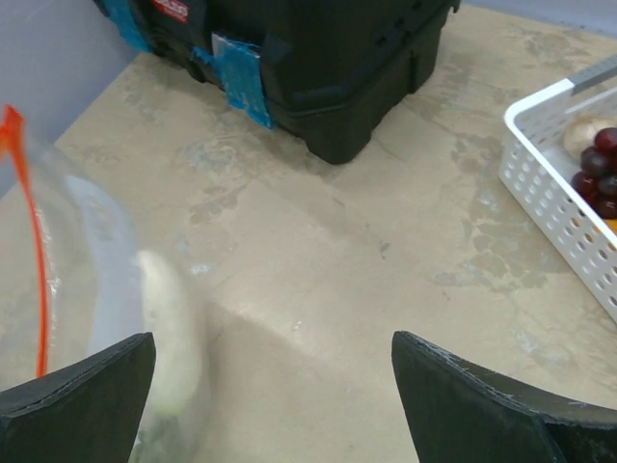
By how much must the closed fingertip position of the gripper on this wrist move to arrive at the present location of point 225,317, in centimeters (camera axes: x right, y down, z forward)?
(-7.0, 4.8, 26.5)

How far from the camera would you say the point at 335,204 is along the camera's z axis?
44.3 cm

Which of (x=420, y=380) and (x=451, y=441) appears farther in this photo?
(x=420, y=380)

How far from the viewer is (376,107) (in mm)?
427

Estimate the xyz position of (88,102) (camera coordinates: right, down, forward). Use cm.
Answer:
(-32.7, -19.1, 59.6)

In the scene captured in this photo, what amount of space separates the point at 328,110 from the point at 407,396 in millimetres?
276

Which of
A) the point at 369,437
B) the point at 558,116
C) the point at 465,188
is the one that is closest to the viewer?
the point at 369,437

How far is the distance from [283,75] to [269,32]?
0.112ft

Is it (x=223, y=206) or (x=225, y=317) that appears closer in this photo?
(x=225, y=317)

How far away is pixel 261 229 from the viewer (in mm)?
446

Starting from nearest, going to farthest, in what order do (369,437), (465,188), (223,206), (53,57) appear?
(369,437), (465,188), (223,206), (53,57)

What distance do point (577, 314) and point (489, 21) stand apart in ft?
1.16

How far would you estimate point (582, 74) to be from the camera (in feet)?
1.18

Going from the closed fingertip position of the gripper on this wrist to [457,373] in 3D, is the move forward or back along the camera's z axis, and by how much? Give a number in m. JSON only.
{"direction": "back", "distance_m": 0.046}

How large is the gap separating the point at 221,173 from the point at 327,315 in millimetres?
213

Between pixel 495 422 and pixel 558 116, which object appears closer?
pixel 495 422

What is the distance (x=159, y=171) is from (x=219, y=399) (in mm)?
284

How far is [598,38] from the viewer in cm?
47.4

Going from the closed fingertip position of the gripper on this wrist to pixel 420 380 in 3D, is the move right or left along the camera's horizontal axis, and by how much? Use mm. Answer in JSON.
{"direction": "right", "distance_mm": 45}

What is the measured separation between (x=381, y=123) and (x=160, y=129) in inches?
11.13

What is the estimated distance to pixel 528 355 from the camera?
0.35m

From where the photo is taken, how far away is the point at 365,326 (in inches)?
15.07

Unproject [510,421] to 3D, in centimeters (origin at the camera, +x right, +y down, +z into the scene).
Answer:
(3.5, 3.3, 7.5)

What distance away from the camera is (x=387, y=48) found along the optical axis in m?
0.36

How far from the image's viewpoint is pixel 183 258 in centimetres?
44.7

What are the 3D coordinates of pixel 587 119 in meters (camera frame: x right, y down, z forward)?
(0.249, -0.101, 0.393)

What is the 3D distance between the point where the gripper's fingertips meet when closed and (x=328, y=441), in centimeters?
24.6
